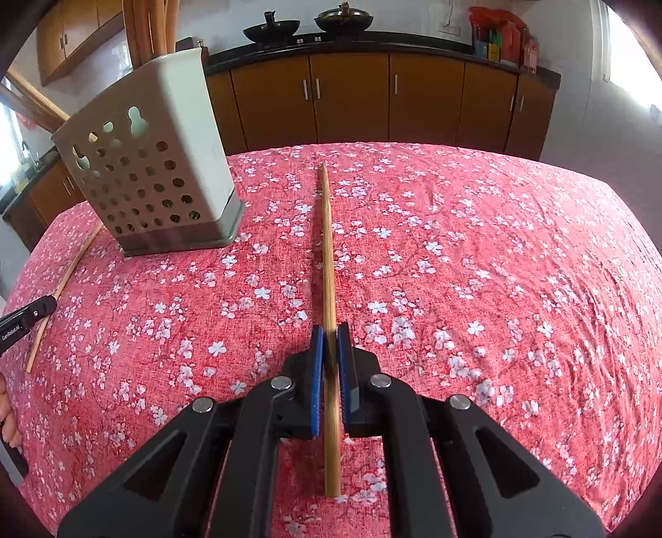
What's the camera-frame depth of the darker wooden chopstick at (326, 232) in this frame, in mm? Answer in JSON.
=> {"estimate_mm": 175}
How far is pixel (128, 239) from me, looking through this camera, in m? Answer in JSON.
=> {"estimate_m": 0.177}
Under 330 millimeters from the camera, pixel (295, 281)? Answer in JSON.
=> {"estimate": true}
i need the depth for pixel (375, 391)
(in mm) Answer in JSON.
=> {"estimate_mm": 68}
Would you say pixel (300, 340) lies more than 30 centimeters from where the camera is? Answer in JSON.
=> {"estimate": false}
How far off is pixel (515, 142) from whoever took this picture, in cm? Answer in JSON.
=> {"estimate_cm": 117.8}
